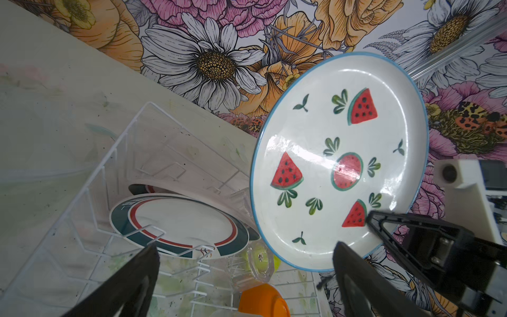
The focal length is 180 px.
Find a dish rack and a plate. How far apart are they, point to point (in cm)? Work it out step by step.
Dish rack: at (81, 251), depth ~ 22.9 cm
Plate: at (340, 155), depth ~ 18.6 cm
Offset in the image plane ~ 33.2 cm
Depth offset = 22.9 - 18.6 = 4.3 cm
Total distance = sqrt(offset in the image plane**2 + depth offset**2) = sqrt(33.2**2 + 4.3**2) = 33.5 cm
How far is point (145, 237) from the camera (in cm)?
25.9
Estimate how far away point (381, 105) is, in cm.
18.4
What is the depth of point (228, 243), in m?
0.268
